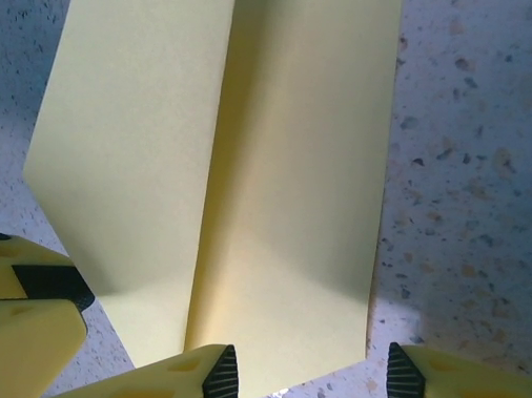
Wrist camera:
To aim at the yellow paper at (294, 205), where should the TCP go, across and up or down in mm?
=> left: 5; up: 25
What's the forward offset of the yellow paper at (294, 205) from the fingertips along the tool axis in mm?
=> 32
